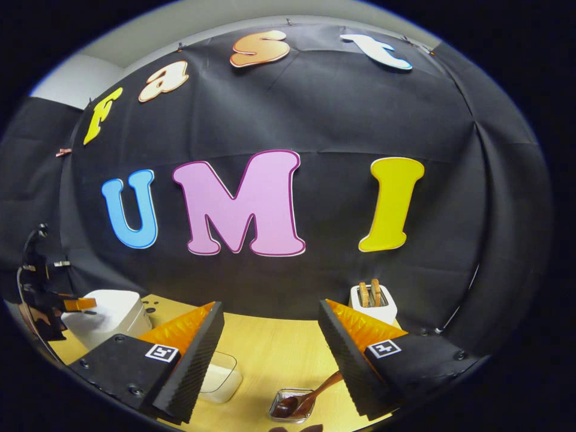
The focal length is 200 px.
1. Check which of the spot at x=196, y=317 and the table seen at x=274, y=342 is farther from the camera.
The table seen at x=274, y=342.
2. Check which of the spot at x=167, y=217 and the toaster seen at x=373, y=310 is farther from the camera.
The spot at x=167, y=217.
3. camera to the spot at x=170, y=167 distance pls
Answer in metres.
0.485 m.
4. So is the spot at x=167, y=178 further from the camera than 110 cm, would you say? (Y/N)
N.
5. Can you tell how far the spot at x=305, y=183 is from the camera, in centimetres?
47.8 cm.
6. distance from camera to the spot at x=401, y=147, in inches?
17.1 in.
